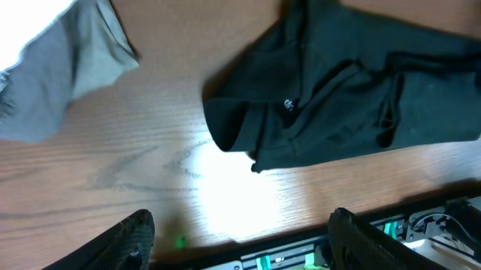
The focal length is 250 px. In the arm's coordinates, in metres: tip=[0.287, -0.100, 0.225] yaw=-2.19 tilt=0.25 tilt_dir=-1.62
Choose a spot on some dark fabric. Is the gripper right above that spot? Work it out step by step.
Dark fabric: at (351, 86)
Going straight down, the gripper lands at: (205, 108)
Gap right in the picture ≈ 0.183 m
Gap up in the picture ≈ 0.025 m
Picture right, in the arm's axes = (cos(yaw), sin(yaw)) = (cos(-2.19), sin(-2.19)) = (-0.580, -0.814)
Picture up, in the arm's axes = (-sin(yaw), cos(yaw)) = (0.814, -0.580)
Move = gap right * picture right + gap up * picture up = 0.183 * (-0.580, -0.814) + 0.025 * (0.814, -0.580) = (-0.086, -0.163) m
Goal = tip + move = (0.287, -0.100) + (-0.086, -0.163) = (0.201, -0.263) m
Distance to move = sqrt((-0.086)^2 + (-0.163)^2) = 0.184 m
Lined up (within 0.02 m)? 0.184 >= 0.02, so no
